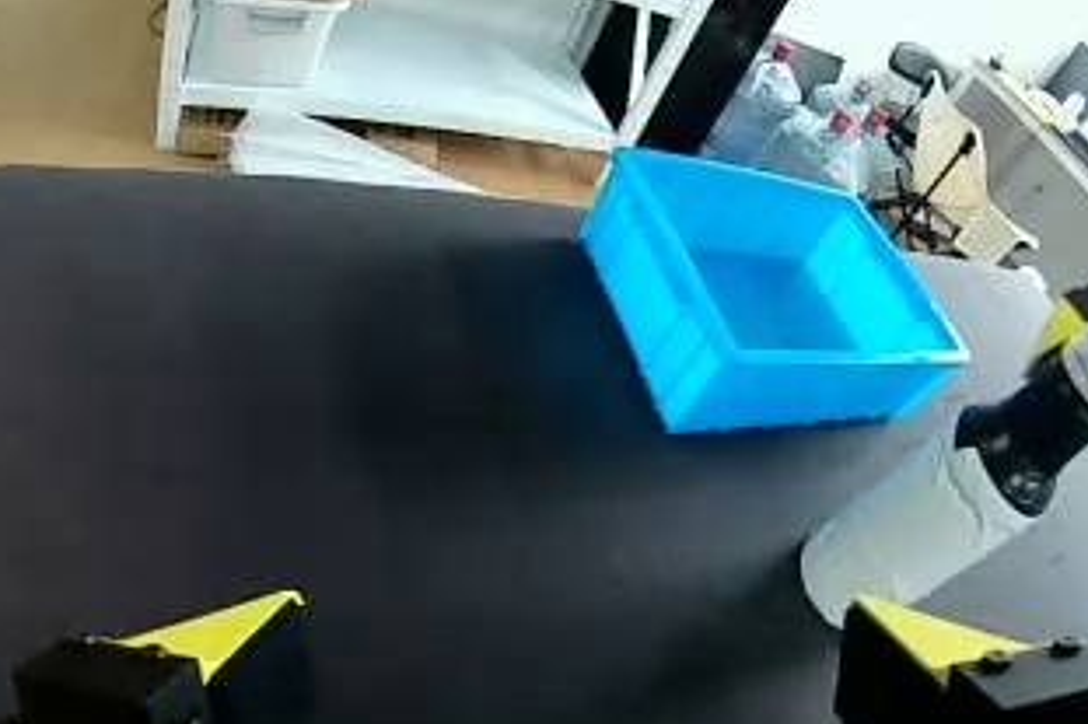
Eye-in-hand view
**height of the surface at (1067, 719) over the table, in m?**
It's 0.230 metres up.

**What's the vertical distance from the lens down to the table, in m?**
It's 0.275 metres up.

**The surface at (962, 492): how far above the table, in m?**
Its height is 0.108 metres.

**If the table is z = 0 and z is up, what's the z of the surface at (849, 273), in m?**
Its height is 0.032 metres.

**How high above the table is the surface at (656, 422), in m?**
It's 0.000 metres up.

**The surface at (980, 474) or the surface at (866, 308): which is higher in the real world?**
It's the surface at (980, 474).

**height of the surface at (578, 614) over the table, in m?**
It's 0.000 metres up.

